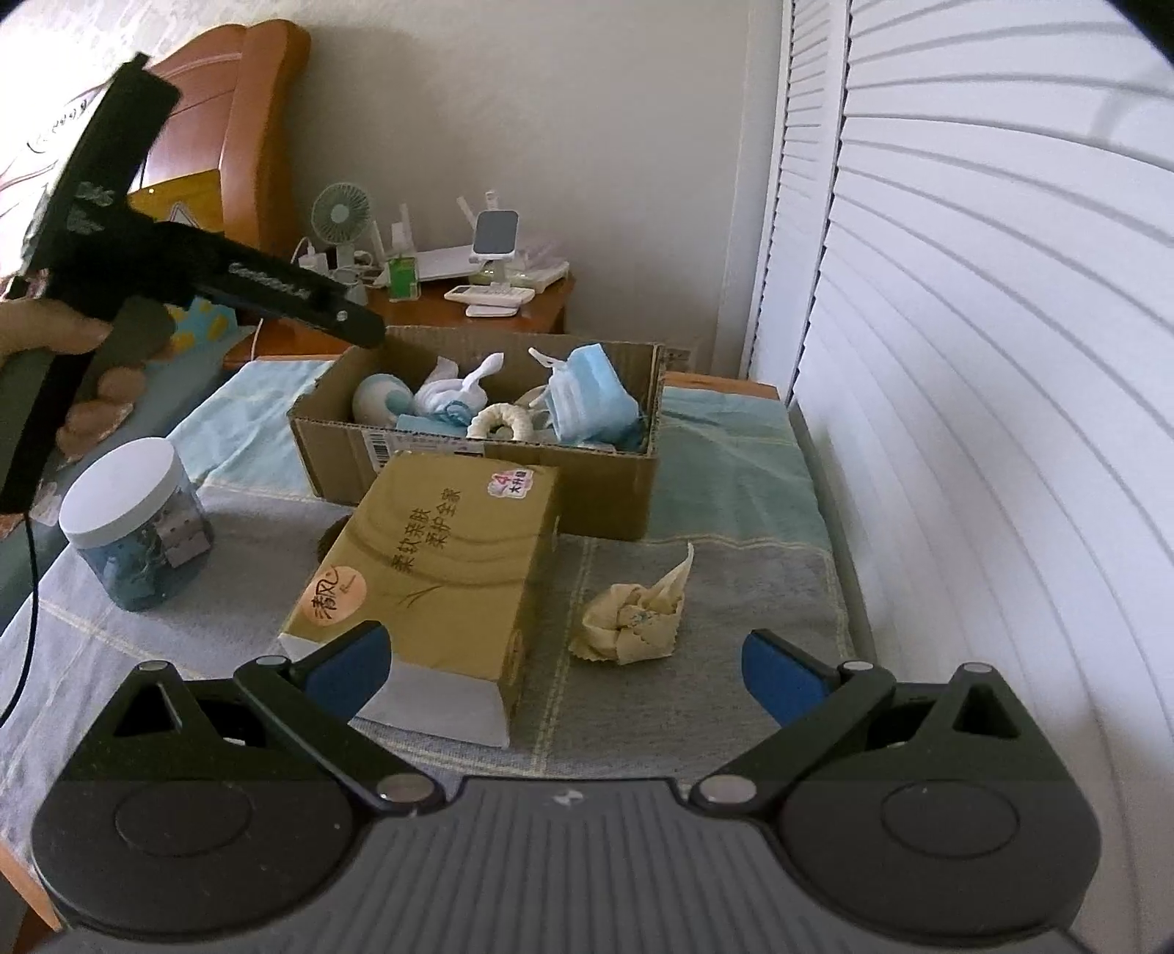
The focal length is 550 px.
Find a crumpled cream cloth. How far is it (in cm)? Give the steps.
Location: (635, 610)
Endpoints: (574, 656), (685, 597)
Size in pixels = √((685 - 574)² + (656 - 597)²) = 126 px
True size ≈ 5.9 cm
Distance = focal length × true size / size in pixels = 550 × 5.9 / 126 = 25.8 cm
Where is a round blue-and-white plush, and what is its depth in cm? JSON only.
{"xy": [377, 397], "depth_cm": 35.9}
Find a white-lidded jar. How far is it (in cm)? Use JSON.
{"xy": [135, 529], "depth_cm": 24.5}
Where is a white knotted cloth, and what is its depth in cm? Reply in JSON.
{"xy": [447, 393], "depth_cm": 35.7}
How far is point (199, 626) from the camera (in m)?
0.263
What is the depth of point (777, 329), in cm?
73.3
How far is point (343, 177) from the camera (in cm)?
86.4
